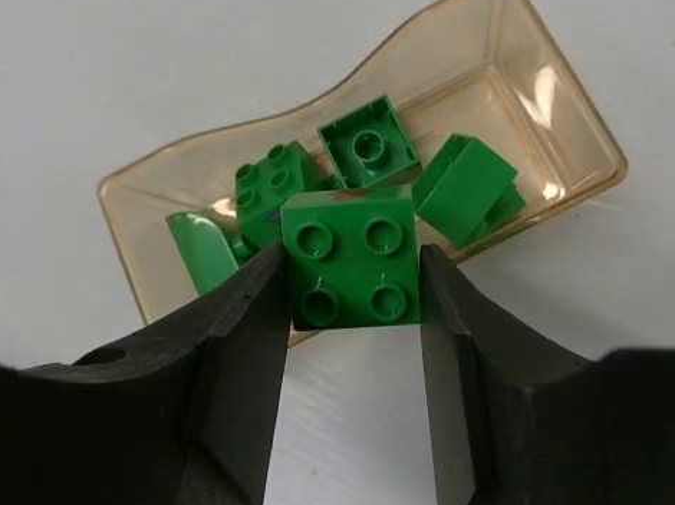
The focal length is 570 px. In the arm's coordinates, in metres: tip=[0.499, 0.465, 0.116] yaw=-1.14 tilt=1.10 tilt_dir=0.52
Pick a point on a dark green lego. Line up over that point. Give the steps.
Dark green lego: at (354, 251)
Spot straight below the gripper: (355, 256)
Gap right in the image ≈ 0.003 m
Gap up in the image ≈ 0.000 m
Image right, in the arm's axes = (cos(yaw), sin(yaw)) = (cos(-1.14), sin(-1.14)) = (0.418, -0.909)
Image up, in the arm's axes = (-sin(yaw), cos(yaw)) = (0.909, 0.418)
Move = gap right * image right + gap up * image up = 0.003 * (0.418, -0.909) + 0.000 * (0.909, 0.418) = (0.001, -0.003) m
New position = tip + move = (0.499, 0.465) + (0.001, -0.003) = (0.500, 0.462) m
Distance to move = sqrt(0.001^2 + (-0.003)^2) = 0.003 m
Lined up before the move (within 0.02 m)? 0.003 < 0.02, so yes
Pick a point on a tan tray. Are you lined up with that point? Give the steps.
Tan tray: at (480, 88)
Spot straight below the gripper: (355, 256)
Gap right in the image ≈ 0.035 m
Gap up in the image ≈ 0.081 m
Image right, in the arm's axes = (cos(yaw), sin(yaw)) = (cos(-1.14), sin(-1.14)) = (0.418, -0.909)
Image up, in the arm's axes = (-sin(yaw), cos(yaw)) = (0.909, 0.418)
Move = gap right * image right + gap up * image up = 0.035 * (0.418, -0.909) + 0.081 * (0.909, 0.418) = (0.088, 0.002) m
New position = tip + move = (0.499, 0.465) + (0.088, 0.002) = (0.587, 0.467) m
Distance to move = sqrt(0.088^2 + 0.002^2) = 0.088 m
Lined up (within 0.02 m)? 0.088 >= 0.02, so no
